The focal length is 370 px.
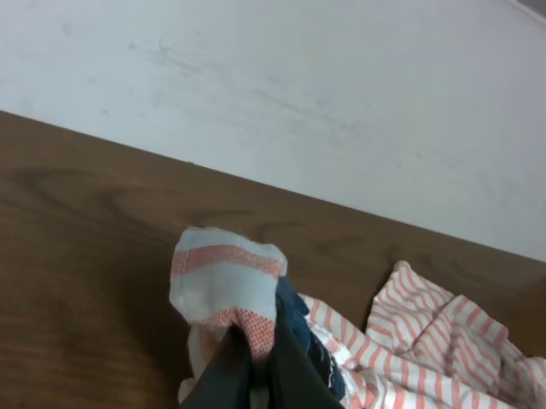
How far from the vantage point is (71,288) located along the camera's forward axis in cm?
34.4

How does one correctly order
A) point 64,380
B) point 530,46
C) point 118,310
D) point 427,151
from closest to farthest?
point 64,380 → point 118,310 → point 530,46 → point 427,151

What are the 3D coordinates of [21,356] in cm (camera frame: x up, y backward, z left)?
(-12.5, -29.0, 20.8)

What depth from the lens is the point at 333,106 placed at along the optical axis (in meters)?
0.502

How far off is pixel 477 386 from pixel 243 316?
0.558 metres

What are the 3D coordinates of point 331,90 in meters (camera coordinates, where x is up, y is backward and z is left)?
(0.148, -0.484, -0.075)

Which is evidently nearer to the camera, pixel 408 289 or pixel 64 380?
pixel 64 380

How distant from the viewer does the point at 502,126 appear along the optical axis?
56.6cm

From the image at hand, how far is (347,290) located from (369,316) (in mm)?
44

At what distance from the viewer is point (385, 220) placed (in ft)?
2.272

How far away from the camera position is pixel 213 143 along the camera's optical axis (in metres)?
0.521

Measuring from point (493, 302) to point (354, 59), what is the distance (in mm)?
519

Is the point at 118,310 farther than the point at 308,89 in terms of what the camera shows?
No

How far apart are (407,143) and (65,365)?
515 mm

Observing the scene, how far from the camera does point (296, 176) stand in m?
0.589

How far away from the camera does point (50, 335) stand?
0.310 m

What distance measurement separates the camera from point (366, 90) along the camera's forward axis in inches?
19.33

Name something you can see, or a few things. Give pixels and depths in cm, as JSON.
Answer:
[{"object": "pale wall", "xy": [283, 92], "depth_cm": 47.7}]
